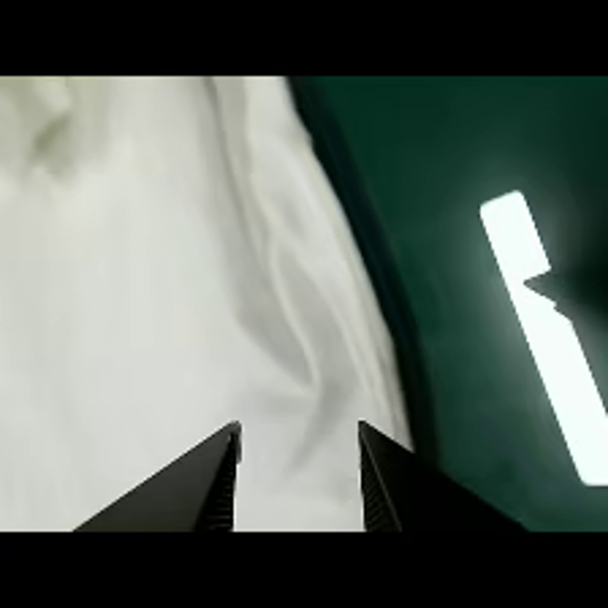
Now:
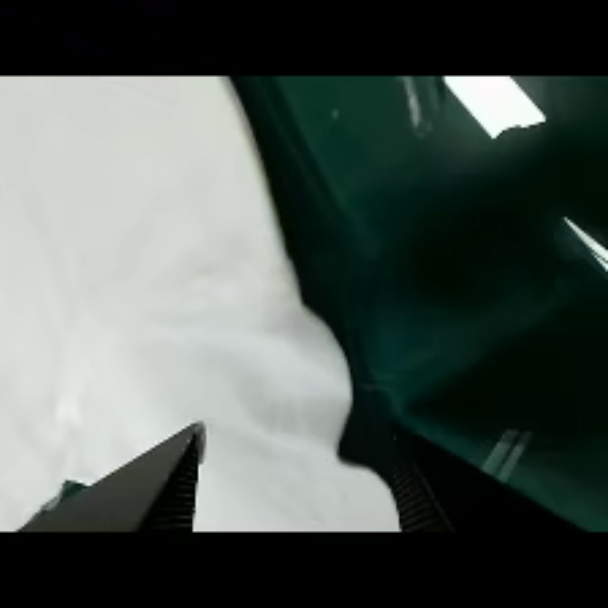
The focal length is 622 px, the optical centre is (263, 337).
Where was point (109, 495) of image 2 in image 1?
on the gripper
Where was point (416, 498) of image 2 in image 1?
on the gripper
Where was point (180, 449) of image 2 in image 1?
on the gripper
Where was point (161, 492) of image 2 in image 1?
on the gripper
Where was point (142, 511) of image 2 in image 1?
on the gripper
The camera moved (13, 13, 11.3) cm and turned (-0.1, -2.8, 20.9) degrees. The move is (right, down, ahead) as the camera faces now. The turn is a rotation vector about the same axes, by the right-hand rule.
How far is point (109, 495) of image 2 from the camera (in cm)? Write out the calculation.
Match in image 1: it moves with the camera, so can't triangulate
Depth by eye ≈ 12.0 cm
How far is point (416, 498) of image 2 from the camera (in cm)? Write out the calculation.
Match in image 1: it moves with the camera, so can't triangulate
Depth by eye ≈ 14.1 cm
